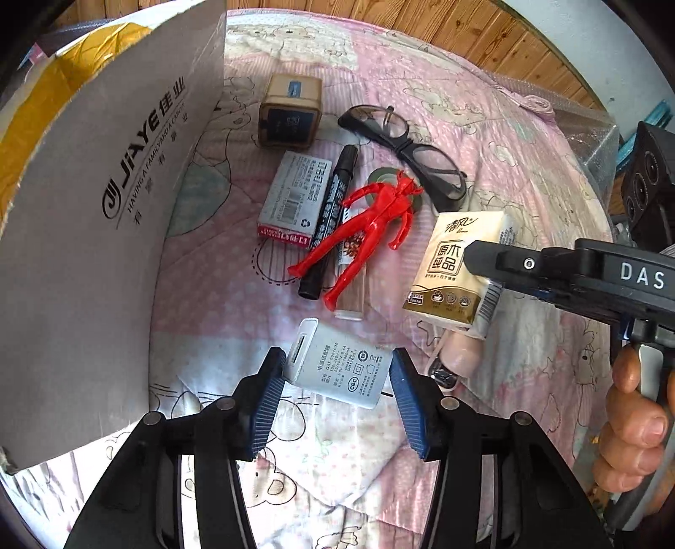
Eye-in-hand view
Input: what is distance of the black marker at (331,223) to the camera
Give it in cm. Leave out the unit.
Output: 17.0
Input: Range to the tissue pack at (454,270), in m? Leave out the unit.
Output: 0.134
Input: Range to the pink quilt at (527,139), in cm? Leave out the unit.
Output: 34.7
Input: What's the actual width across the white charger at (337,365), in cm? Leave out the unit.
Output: 2.9
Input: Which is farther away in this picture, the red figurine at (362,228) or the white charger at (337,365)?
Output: red figurine
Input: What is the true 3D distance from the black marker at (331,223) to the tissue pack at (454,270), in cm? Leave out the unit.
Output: 8.4
